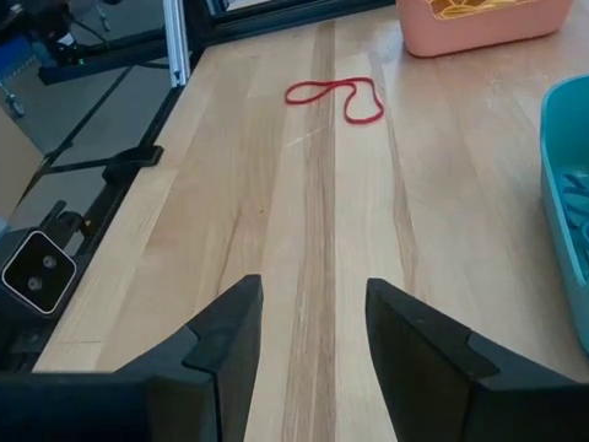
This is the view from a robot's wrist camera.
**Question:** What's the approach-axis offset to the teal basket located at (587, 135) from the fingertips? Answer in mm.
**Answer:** 124 millimetres

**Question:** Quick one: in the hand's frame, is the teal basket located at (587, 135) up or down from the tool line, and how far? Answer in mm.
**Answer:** Up by 26 millimetres

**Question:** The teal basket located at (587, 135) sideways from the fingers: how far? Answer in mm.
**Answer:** Right by 159 millimetres

